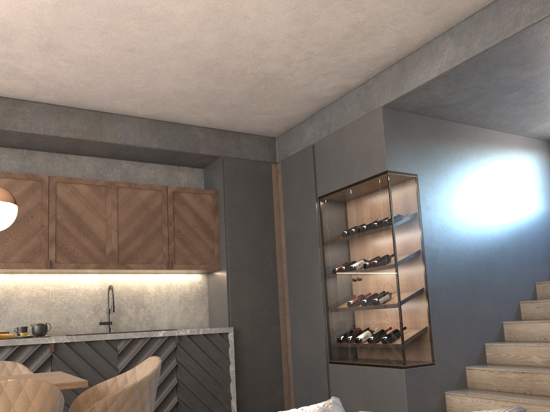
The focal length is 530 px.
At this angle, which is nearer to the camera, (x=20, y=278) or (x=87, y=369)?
(x=87, y=369)

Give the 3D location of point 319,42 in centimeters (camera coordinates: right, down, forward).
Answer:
(34, -123, 410)

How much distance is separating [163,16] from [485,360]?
151 inches

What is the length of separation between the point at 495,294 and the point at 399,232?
126 centimetres

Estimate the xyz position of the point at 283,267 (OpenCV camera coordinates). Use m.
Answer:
(0.09, 0.67, 5.74)

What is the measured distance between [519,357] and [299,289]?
2.12m

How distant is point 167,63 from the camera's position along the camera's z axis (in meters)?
4.27

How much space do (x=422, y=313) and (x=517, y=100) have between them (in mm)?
1995

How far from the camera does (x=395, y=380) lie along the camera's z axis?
13.8 ft

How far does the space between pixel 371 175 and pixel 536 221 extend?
2009 millimetres

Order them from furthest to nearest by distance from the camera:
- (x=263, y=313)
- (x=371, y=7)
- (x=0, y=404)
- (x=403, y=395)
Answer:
(x=263, y=313), (x=403, y=395), (x=371, y=7), (x=0, y=404)

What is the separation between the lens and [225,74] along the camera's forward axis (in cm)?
451

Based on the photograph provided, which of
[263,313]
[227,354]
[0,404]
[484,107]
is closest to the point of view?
[0,404]

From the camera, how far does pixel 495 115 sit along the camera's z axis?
4948 millimetres

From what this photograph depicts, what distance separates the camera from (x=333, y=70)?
4.56m

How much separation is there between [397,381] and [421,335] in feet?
1.41

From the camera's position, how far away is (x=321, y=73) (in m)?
4.61

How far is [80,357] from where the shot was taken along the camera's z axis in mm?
4416

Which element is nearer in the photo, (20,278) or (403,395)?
(403,395)

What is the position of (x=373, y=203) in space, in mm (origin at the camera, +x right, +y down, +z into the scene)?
(850, -18, 4613)

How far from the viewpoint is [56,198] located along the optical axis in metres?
4.84

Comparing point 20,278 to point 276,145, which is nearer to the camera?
point 20,278

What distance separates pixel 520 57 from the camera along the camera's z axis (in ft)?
12.7
